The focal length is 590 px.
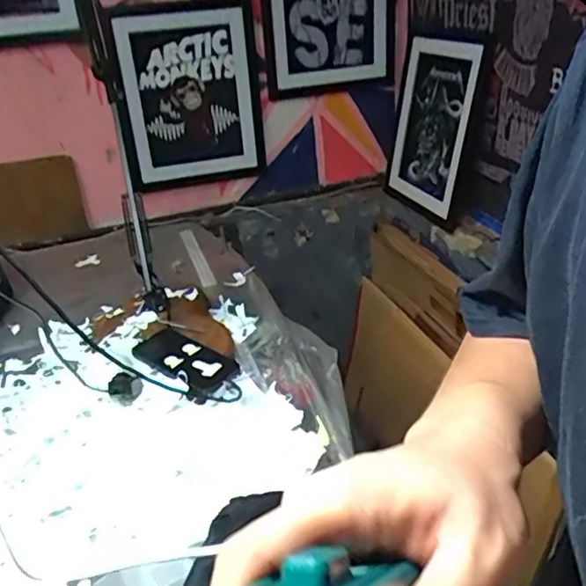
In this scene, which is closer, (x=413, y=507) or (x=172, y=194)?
(x=413, y=507)

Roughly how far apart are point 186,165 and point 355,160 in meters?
0.551

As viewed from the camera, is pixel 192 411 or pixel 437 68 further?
pixel 437 68

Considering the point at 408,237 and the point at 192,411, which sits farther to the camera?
the point at 408,237

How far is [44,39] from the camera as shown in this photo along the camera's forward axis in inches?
62.92

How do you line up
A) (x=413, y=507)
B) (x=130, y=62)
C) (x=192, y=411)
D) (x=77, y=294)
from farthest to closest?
(x=130, y=62), (x=77, y=294), (x=192, y=411), (x=413, y=507)

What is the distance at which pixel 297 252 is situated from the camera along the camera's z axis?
74.00 inches

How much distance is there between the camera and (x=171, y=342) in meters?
0.887

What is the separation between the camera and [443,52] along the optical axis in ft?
5.431

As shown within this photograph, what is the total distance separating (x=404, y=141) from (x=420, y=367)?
2.341 ft

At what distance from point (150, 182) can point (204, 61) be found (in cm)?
39.1

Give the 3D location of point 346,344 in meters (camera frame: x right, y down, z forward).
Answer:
(0.176, 0.170, 1.942)

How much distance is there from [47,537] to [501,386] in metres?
0.555

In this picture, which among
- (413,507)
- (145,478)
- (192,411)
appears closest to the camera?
(413,507)

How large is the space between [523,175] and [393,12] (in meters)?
1.657

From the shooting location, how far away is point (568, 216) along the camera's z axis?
0.279 m

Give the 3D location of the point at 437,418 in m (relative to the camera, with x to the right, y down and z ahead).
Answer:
(0.074, 0.064, 0.300)

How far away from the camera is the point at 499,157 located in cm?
155.5

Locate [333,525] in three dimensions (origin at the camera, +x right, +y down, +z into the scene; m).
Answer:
(0.014, 0.080, 0.202)

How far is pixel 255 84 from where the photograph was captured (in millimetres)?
1764

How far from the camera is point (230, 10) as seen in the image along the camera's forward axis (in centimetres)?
161.9

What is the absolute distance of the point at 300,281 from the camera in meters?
1.868

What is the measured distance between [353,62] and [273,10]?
30.2cm
